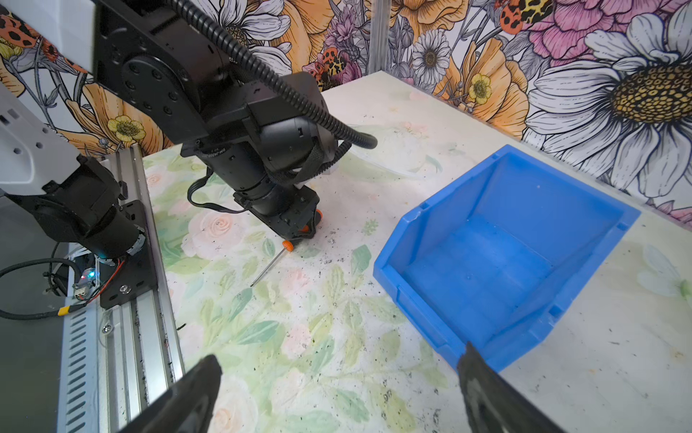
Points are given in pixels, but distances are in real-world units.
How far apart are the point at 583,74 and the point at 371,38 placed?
1.866 feet

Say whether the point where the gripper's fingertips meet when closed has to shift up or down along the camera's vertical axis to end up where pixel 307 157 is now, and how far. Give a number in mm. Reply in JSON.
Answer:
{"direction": "up", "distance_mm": 110}

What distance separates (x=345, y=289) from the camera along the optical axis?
342mm

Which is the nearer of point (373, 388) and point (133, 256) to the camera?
point (373, 388)

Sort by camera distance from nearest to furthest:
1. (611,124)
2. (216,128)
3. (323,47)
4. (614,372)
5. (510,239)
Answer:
(216,128)
(614,372)
(510,239)
(611,124)
(323,47)

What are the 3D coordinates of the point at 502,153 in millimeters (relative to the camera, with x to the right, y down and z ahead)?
(220, -94, 323)

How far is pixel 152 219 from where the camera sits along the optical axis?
0.441 metres

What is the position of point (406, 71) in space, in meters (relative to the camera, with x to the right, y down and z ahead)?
(0.209, -0.459, 0.755)

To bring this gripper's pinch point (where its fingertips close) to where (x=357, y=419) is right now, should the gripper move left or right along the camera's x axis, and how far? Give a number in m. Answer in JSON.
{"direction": "right", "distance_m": 0.021}

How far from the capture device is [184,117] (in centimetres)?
18.7

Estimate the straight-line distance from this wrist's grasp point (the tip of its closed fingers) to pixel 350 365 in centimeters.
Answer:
21.7

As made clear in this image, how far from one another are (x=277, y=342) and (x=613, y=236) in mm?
380

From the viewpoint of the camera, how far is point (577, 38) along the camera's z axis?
0.412 metres

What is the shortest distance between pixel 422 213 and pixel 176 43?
25.5cm

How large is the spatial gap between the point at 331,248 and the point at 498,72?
0.533 m

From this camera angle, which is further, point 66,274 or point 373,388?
point 66,274

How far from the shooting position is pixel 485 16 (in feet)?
1.682

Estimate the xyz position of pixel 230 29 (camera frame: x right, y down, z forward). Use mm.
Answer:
(-254, -435, 564)

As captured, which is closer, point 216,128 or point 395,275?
point 216,128

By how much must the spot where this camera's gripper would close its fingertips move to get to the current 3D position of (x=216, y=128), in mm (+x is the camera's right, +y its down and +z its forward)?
(-109, -134, 121)

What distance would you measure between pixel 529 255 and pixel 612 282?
0.101 meters

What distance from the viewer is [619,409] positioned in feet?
0.817

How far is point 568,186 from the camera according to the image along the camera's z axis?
11.21 inches

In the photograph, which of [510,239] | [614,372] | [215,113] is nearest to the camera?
[215,113]

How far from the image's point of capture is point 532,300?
28.3 cm

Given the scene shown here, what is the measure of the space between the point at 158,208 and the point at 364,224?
1.286 ft

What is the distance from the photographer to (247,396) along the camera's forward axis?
27.2 centimetres
